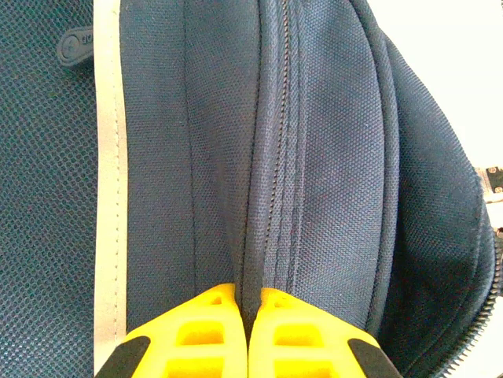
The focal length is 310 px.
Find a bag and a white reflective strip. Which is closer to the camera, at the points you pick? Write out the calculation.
Bag: pixel (278, 153), depth ≈ 8.2 cm
White reflective strip: pixel (111, 277), depth ≈ 11.0 cm
Compare the depths: 8.2 < 11.0
Answer: bag
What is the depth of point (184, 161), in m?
0.109
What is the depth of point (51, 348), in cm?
11.0
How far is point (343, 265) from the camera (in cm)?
9.9
